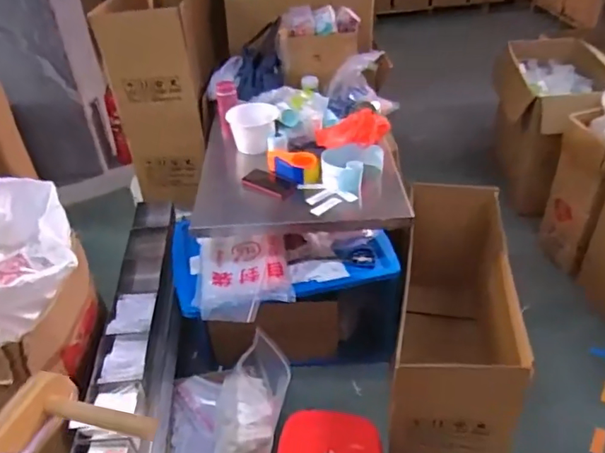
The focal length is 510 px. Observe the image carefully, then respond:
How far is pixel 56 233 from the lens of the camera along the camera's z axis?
132.2cm

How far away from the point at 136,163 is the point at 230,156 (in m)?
0.417

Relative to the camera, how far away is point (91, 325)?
1.390 metres

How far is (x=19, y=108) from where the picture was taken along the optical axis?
2303mm

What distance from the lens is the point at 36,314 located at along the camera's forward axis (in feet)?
3.834

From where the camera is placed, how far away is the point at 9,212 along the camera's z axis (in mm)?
1384

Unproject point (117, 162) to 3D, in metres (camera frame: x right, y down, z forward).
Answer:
(-1.009, -0.349, 2.727)

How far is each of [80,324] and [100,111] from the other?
155.9cm

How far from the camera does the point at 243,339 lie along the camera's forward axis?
1537 millimetres

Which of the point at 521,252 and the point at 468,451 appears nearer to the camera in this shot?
the point at 468,451

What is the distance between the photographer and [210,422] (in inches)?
58.24

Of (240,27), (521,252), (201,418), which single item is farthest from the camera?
(521,252)

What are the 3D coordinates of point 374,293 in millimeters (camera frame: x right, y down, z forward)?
(233, 219, 1676)

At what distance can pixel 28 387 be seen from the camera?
1.045 feet

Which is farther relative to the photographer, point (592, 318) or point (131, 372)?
point (592, 318)

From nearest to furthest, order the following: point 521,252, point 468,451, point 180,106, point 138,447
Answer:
point 138,447 → point 468,451 → point 180,106 → point 521,252

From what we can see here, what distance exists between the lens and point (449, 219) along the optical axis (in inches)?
77.91

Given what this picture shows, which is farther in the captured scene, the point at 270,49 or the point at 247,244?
the point at 270,49

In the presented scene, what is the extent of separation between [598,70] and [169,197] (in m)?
1.863

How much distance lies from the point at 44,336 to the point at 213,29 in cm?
147.9

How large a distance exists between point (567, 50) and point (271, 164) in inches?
61.43

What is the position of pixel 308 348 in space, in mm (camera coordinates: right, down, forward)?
(18, 392, 1648)

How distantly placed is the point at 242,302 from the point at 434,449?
0.610 meters
